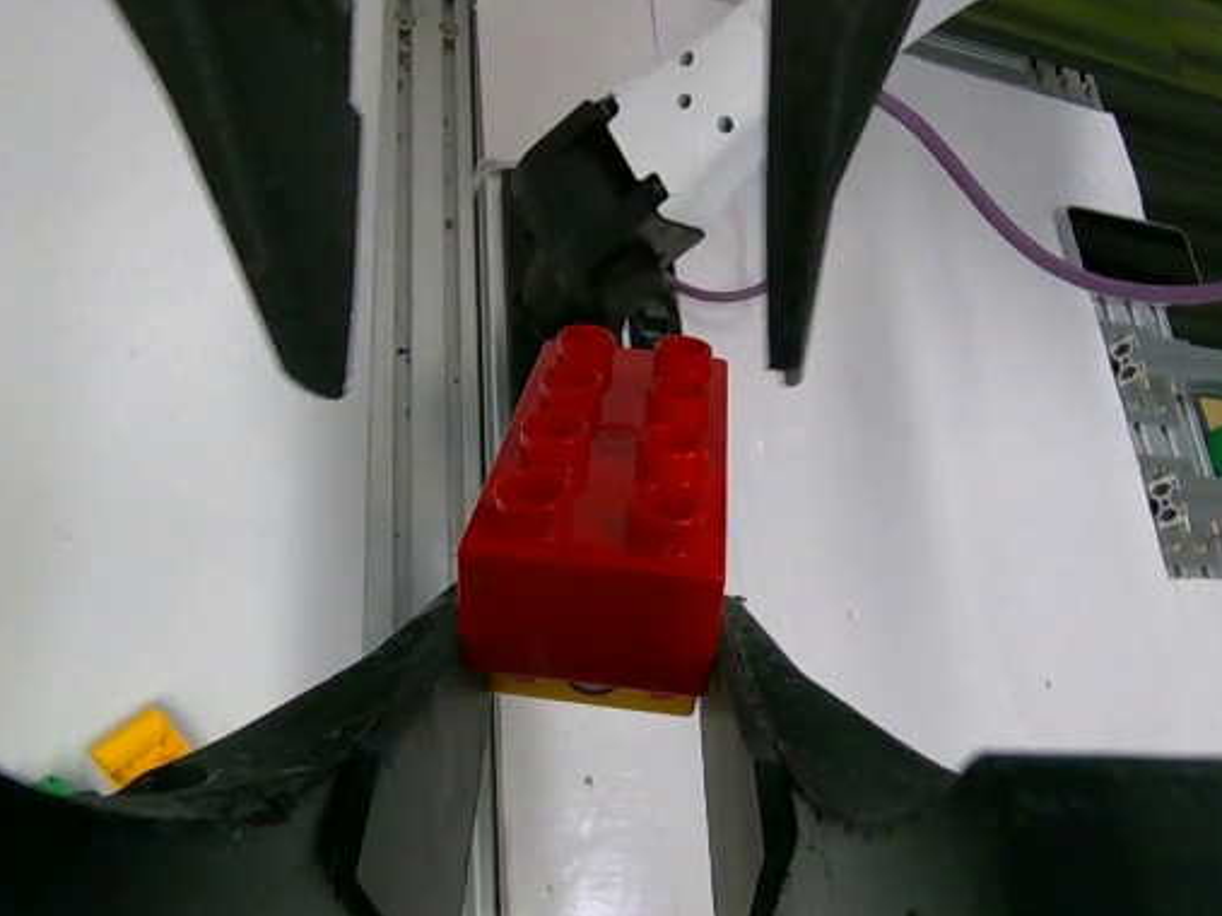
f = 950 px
The breadth of the red lego is about 30mm.
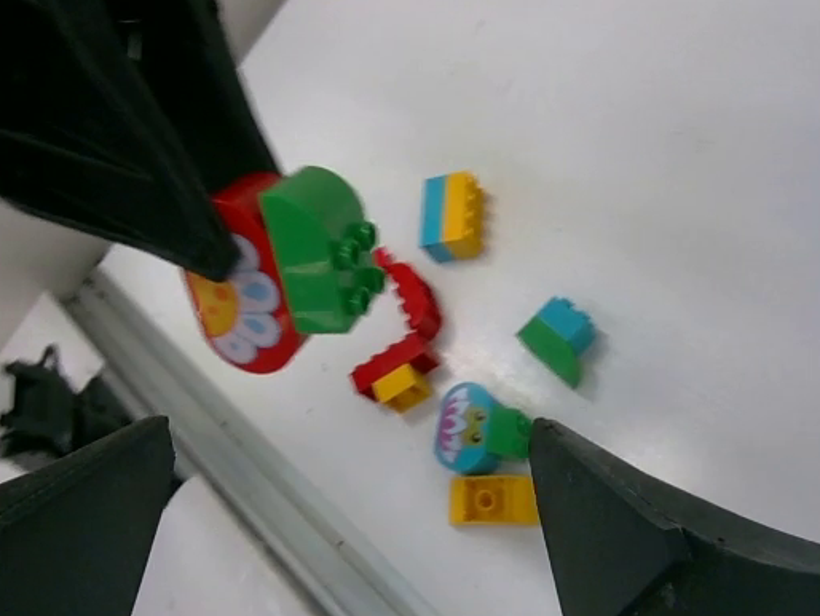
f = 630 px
The breadth of the green lego located at 321,235 is about 33mm.
